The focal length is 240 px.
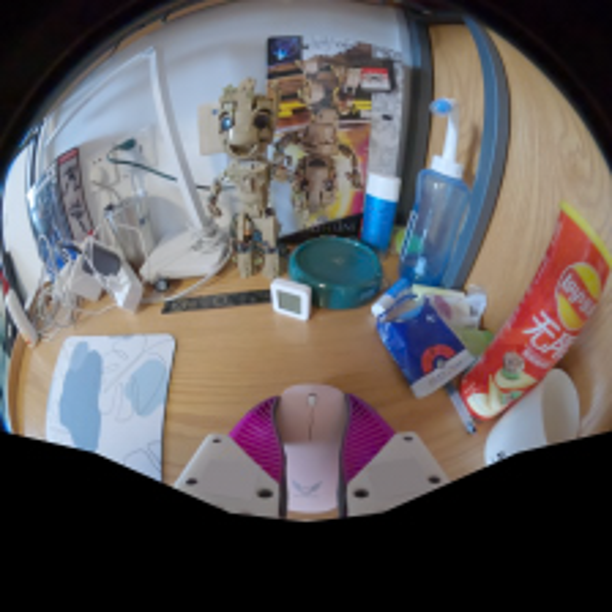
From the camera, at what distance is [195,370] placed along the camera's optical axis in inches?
8.95

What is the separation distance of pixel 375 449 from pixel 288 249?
12.77 inches

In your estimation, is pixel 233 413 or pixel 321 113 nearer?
pixel 233 413

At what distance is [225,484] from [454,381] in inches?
9.41

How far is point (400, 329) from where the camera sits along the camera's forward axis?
24.1 centimetres

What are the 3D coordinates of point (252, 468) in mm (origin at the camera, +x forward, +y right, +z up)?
(77, -21, -65)

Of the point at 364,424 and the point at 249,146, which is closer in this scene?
the point at 364,424

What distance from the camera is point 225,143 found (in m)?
0.20

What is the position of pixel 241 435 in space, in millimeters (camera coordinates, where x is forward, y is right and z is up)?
(101, -32, -64)

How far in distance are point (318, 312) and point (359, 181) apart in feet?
0.68

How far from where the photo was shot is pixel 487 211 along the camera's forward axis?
0.21m

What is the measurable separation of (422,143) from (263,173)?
10.69 inches

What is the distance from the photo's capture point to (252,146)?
0.20 m

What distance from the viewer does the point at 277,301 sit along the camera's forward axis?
27.4 centimetres

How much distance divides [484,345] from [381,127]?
321mm

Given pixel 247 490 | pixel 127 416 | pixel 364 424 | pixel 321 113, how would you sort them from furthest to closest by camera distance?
pixel 321 113 → pixel 127 416 → pixel 364 424 → pixel 247 490

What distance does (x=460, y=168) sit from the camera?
196mm

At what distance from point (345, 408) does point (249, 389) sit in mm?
112

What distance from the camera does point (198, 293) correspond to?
30.9 cm

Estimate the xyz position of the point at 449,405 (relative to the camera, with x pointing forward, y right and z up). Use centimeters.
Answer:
(19.4, 14.5, -10.2)

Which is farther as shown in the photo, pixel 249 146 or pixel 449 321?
pixel 449 321

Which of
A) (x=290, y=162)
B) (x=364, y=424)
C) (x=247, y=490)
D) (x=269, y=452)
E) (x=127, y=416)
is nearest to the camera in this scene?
(x=247, y=490)

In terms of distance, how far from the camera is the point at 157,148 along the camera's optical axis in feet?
0.92
